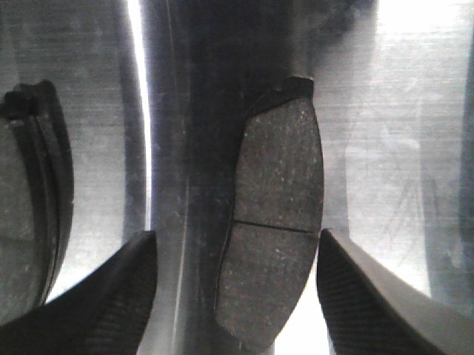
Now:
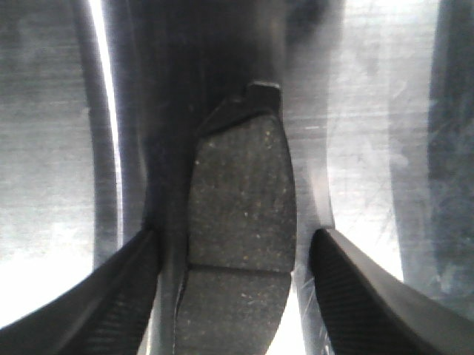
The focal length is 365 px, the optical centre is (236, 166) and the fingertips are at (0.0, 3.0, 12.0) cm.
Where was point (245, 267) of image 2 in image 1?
[279, 226]
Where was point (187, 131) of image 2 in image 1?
[236, 114]
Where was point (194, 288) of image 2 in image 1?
[237, 242]
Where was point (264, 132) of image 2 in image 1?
[300, 112]
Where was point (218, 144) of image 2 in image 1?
[263, 120]
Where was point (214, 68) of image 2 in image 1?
[261, 64]
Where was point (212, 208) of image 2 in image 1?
[255, 174]
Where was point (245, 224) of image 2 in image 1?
[281, 188]
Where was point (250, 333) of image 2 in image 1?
[282, 286]
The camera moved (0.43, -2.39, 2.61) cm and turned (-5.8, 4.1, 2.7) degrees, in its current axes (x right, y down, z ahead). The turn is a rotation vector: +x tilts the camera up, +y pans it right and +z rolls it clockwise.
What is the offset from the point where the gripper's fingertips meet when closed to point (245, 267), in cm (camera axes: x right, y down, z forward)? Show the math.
In image 1: (279, 226)
Lens distortion: small
With the camera's turn undone = (279, 226) rotated by (5.8, -4.1, -2.7) degrees = (254, 187)
Shift in y = 187 − 267 = -80 px
Pixels from centre = 187 − 166 = 21 px
Depth = (focal length × move down − pixels from centre × move ahead) ÷ shift = (365 × (-2.39) − 21 × 2.61) ÷ (-80) = (-872.35 − 54.81) ÷ (-80) = -927.16 ÷ (-80) = 11.6 cm
Right of the camera = (x − centre x) × depth ÷ focal length = (245 − 236) × 11.6 ÷ 365 = 0.3 cm
Down from the camera = (y − centre y) × depth ÷ focal length = (267 − 166) × 11.6 ÷ 365 = 3.2 cm
From the fingertips = (right, down, depth) − fingertips = (0.3, 3.2, 11.6) − (0.0, 3.0, 12.0) = (0.3, 0.2, -0.4) cm
Between the fingers? yes
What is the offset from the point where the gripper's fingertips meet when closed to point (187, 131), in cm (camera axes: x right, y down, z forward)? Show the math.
In image 1: (236, 114)
Lens distortion: small
With the camera's turn undone = (236, 114) rotated by (5.8, -4.1, -2.7) degrees = (206, 76)
Shift in y = 76 − 131 = -55 px
Pixels from centre = 76 − 166 = -90 px
Depth = (focal length × move down − pixels from centre × move ahead) ÷ shift = (365 × (-2.39) − (-90) × 2.61) ÷ (-55) = (-872.35 − (-234.9)) ÷ (-55) = -637.45 ÷ (-55) = 11.6 cm
Right of the camera = (x − centre x) × depth ÷ focal length = (187 − 236) × 11.6 ÷ 365 = -1.6 cm
Down from the camera = (y − centre y) × depth ÷ focal length = (131 − 166) × 11.6 ÷ 365 = -1.1 cm
From the fingertips = (right, down, depth) − fingertips = (-1.6, -1.1, 11.6) − (0.0, 3.0, 12.0) = (-1.6, -4.1, -0.4) cm
Between the fingers? no
